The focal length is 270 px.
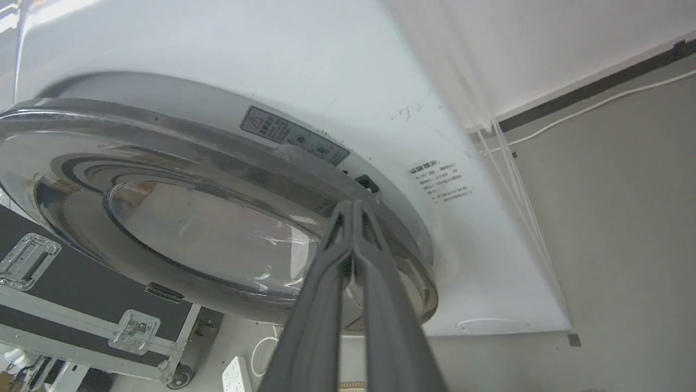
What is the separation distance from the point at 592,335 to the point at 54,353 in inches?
48.66

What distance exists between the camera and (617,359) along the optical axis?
0.390 m

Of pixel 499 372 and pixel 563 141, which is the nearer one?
pixel 499 372

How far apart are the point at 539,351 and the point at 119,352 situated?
3.751 ft

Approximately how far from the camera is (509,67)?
0.606 m

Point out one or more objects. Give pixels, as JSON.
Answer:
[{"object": "small black catch", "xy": [367, 183]}]

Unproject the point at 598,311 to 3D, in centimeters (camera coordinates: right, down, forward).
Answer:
(43.4, 20.8, 44.0)

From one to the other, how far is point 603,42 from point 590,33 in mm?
37

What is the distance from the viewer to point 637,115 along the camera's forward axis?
578 millimetres

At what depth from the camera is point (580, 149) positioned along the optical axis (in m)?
0.625

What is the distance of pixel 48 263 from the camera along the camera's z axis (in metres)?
0.705

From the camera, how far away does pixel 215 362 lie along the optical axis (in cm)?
103.4

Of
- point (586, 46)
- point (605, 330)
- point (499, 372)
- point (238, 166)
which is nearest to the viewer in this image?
point (238, 166)

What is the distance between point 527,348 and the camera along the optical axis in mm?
472

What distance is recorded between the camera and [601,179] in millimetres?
559

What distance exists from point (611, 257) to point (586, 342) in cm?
16.4

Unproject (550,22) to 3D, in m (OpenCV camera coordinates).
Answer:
(0.414, -0.343, 0.525)

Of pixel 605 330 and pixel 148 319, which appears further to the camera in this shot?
pixel 148 319
